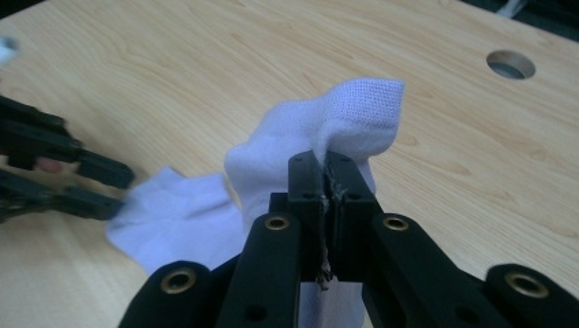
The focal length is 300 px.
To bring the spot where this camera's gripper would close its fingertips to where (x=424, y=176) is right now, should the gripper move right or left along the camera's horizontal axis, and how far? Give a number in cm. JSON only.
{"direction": "right", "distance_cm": 10.8}

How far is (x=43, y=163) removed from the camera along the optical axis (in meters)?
0.23

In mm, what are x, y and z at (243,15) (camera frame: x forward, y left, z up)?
(395, 60, 198)

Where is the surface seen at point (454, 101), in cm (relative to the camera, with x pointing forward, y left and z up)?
(30.3, -16.9, 6.3)

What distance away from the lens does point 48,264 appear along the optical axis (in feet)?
0.73

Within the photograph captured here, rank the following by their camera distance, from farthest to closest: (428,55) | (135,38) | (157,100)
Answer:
(135,38) > (428,55) > (157,100)

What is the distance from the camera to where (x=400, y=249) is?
0.202 feet

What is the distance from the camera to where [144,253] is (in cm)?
22.2

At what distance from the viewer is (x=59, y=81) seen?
1.093 ft

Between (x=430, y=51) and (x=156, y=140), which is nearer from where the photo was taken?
(x=156, y=140)

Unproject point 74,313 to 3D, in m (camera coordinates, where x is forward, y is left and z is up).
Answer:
(0.204, 0.149, -0.104)

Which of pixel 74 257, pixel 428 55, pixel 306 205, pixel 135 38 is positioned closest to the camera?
pixel 306 205

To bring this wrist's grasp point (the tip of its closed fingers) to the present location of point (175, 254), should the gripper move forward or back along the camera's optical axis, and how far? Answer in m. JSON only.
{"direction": "forward", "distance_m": 0.108}

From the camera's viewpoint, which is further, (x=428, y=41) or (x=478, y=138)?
(x=428, y=41)

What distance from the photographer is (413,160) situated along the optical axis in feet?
0.87

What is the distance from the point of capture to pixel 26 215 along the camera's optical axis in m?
0.24

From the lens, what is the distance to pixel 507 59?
1.119 feet

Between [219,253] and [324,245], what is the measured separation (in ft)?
0.52

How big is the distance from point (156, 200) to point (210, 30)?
24.2cm

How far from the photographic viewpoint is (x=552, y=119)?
0.29 metres

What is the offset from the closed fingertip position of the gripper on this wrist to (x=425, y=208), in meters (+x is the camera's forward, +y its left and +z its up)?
(0.128, -0.102, -0.030)

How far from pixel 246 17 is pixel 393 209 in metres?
0.31

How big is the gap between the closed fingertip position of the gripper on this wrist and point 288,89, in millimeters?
223

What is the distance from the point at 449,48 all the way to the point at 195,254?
0.36m

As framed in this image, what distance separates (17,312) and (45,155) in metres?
0.11

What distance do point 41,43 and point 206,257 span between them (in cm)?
37.0

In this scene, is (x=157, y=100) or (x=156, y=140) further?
(x=157, y=100)
